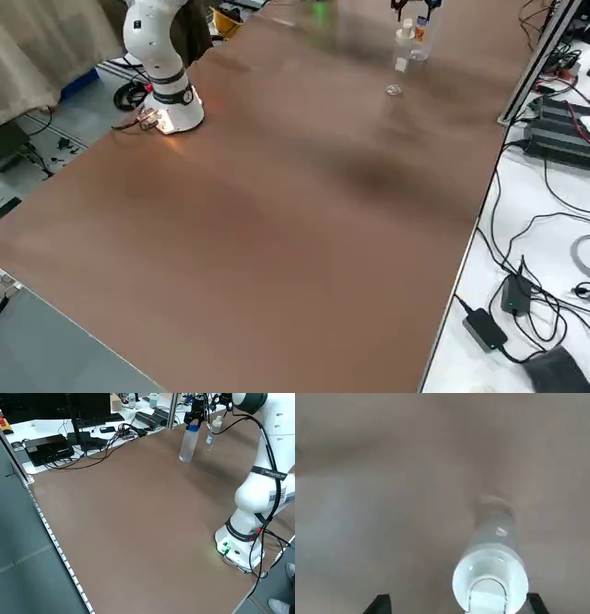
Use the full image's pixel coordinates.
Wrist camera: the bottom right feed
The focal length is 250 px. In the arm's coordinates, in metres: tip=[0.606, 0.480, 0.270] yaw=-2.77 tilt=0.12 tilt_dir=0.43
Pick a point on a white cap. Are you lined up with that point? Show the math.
White cap: at (490, 593)
Going straight down, the gripper lands at: (465, 585)
Gap right in the picture ≈ 0.018 m
Gap up in the picture ≈ -0.001 m
Picture right, in the arm's axes = (cos(yaw), sin(yaw)) = (cos(-2.77), sin(-2.77)) = (-0.932, -0.363)
Picture up, in the arm's axes = (-sin(yaw), cos(yaw)) = (0.363, -0.932)
Move = gap right · picture right + gap up · picture up = 0.018 · (-0.932, -0.363) + (-0.001) · (0.363, -0.932) = (-0.017, -0.006) m
Goal = tip + move = (0.606, 0.480) + (-0.017, -0.006) = (0.589, 0.474) m
Distance to move = √((-0.017)² + (-0.006)²) = 0.018 m
Lined up (within 0.02 m)? 0.018 < 0.02, so yes
